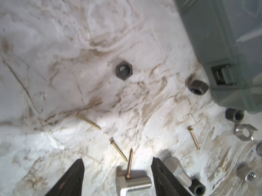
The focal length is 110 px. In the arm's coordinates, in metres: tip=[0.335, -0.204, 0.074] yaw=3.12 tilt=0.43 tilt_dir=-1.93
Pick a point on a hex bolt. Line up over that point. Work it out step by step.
Hex bolt: at (133, 182)
Where the gripper would land: (111, 137)
Error right in the image ≈ 0.030 m
Error up in the image ≈ -0.058 m
Image right, in the arm's axes = (cos(yaw), sin(yaw)) = (cos(3.12), sin(3.12)) = (-1.000, 0.022)
Image up, in the arm's axes = (-sin(yaw), cos(yaw)) = (-0.022, -1.000)
Move = error right × image right + error up × image up = 0.030 × (-1.000, 0.022) + (-0.058) × (-0.022, -1.000) = (-0.029, 0.059) m
Target = tip + move = (0.335, -0.204) + (-0.029, 0.059) = (0.306, -0.145) m
Distance to move = √((-0.029)² + 0.059²) = 0.066 m
Lined up before the move (within 0.02 m)? 0.066 ≥ 0.02, so no
